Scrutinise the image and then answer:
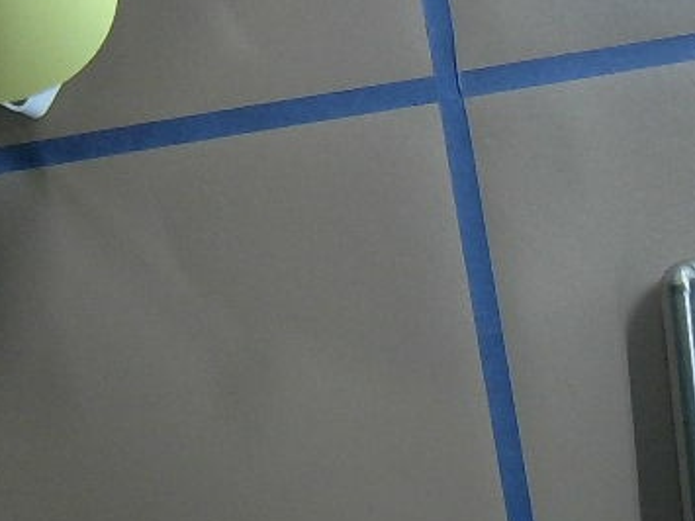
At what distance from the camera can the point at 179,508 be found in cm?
34.8

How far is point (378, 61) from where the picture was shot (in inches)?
13.77

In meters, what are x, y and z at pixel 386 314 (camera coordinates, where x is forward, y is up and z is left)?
(0.344, -0.020, -0.015)

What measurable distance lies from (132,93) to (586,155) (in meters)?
0.171

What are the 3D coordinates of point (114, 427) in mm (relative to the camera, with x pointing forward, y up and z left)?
(352, -63, 87)

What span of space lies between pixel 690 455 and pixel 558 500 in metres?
0.052

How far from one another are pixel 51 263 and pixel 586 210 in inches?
7.92

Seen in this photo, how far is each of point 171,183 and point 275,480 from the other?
0.388 feet

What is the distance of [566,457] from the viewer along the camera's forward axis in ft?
1.096

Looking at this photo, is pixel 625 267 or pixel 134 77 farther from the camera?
pixel 134 77

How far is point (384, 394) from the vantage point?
1.124 ft

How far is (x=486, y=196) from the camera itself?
34.3cm

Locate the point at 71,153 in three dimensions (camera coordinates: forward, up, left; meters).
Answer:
(0.360, 0.039, 0.102)

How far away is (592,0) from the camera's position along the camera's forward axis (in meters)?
0.343

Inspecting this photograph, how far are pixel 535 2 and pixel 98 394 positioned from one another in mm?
220

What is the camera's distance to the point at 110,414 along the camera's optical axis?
1.157ft

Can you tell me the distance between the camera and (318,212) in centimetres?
34.9

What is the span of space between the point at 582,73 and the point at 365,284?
4.48 inches

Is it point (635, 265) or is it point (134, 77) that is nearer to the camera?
point (635, 265)

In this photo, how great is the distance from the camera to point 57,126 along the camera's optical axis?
36.1 cm
